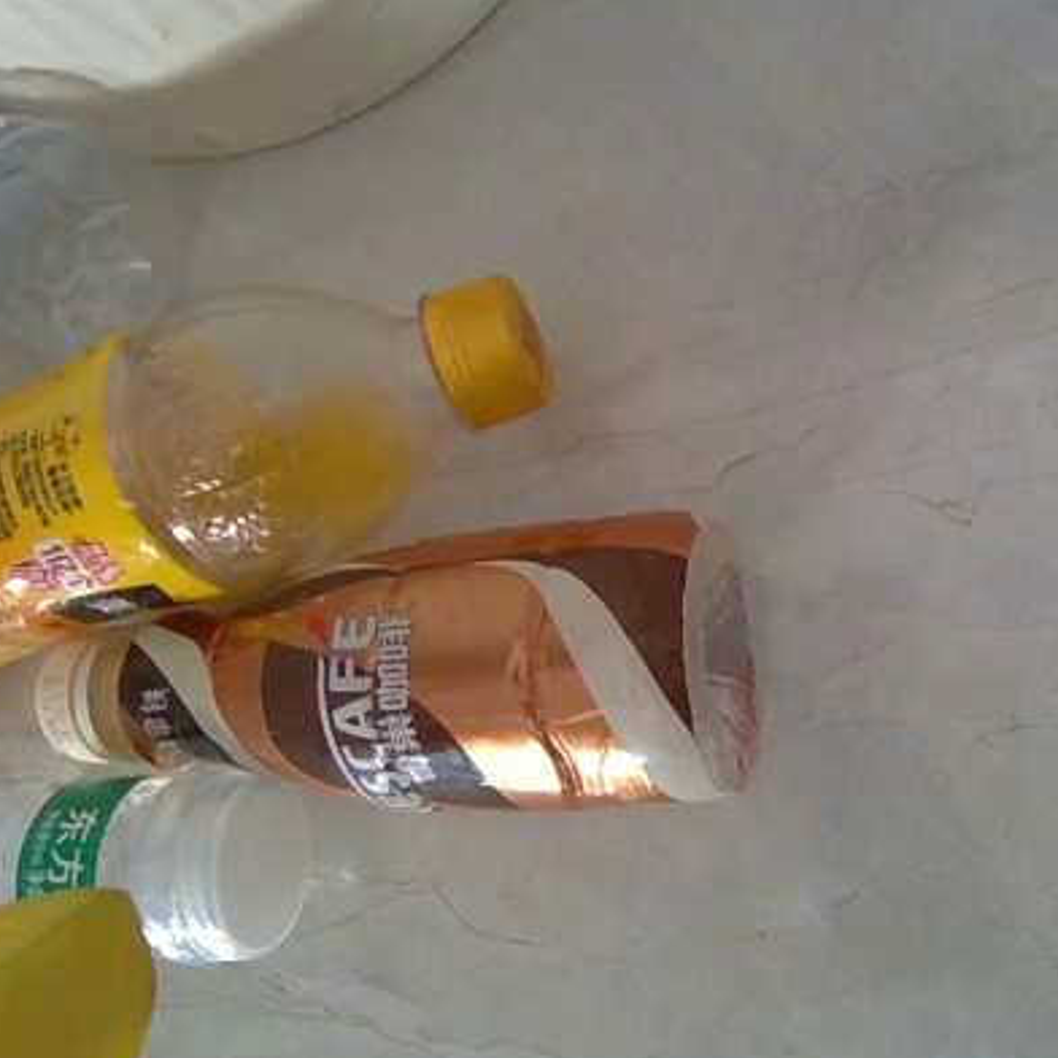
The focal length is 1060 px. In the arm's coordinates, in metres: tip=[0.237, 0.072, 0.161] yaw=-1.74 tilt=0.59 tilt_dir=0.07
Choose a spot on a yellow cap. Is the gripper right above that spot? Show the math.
Yellow cap: at (492, 352)
Where the gripper would land: (779, 769)
Gap right in the picture ≈ -0.052 m
Gap up in the picture ≈ 0.087 m
Picture right, in the arm's axes = (cos(yaw), sin(yaw)) = (cos(-1.74), sin(-1.74)) = (-0.168, -0.986)
Picture up, in the arm's axes = (-sin(yaw), cos(yaw)) = (0.986, -0.168)
Move = gap right × picture right + gap up × picture up = -0.052 × (-0.168, -0.986) + 0.087 × (0.986, -0.168) = (0.095, 0.037) m
Target = tip + move = (0.237, 0.072) + (0.095, 0.037) = (0.332, 0.109) m
Length of the move = √(0.095² + 0.037²) = 0.102 m
Lined up (within 0.02 m)? 0.102 ≥ 0.02, so no
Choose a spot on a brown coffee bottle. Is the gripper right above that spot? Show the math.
Brown coffee bottle: at (454, 673)
Where the gripper would land: (779, 769)
Gap right in the picture ≈ -0.055 m
Gap up in the picture ≈ 0.023 m
Picture right, in the arm's axes = (cos(yaw), sin(yaw)) = (cos(-1.74), sin(-1.74)) = (-0.168, -0.986)
Picture up, in the arm's axes = (-sin(yaw), cos(yaw)) = (0.986, -0.168)
Move = gap right × picture right + gap up × picture up = -0.055 × (-0.168, -0.986) + 0.023 × (0.986, -0.168) = (0.032, 0.050) m
Target = tip + move = (0.237, 0.072) + (0.032, 0.050) = (0.269, 0.122) m
Length of the move = √(0.032² + 0.050²) = 0.059 m
Lined up (within 0.02 m)? 0.059 ≥ 0.02, so no
